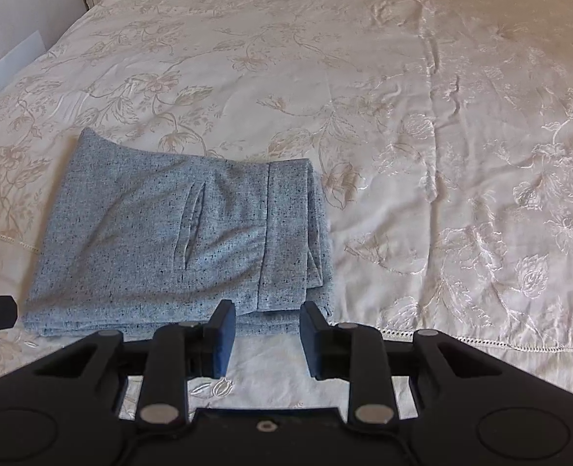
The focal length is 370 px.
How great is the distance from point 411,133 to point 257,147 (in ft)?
0.723

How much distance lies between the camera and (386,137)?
0.480 metres

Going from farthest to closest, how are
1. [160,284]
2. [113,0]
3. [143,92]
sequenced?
[113,0], [143,92], [160,284]

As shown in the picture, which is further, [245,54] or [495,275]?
[245,54]

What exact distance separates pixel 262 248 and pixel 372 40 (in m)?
0.547

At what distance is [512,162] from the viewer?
18.38 inches

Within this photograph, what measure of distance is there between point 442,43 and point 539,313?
0.613 metres

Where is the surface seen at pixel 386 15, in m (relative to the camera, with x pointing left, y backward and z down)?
(-0.251, -0.754, -0.525)

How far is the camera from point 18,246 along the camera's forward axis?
37.6cm

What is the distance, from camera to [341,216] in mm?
408

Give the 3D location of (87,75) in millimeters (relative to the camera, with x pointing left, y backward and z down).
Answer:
(390, -594, -309)

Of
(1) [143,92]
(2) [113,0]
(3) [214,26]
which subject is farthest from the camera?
(2) [113,0]

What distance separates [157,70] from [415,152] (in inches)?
18.24

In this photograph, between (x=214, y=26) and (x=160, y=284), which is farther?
(x=214, y=26)

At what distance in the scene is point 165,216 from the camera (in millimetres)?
371

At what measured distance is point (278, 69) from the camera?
57.6 centimetres

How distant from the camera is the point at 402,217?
408 mm

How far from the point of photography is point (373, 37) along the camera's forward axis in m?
0.667

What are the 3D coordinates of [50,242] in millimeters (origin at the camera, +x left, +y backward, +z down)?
(272, -358, 13)

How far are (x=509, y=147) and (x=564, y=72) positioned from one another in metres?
0.464

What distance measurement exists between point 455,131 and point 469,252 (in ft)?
0.703

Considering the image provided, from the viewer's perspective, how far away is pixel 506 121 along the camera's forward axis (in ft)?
1.705

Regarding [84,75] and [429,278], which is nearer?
[429,278]
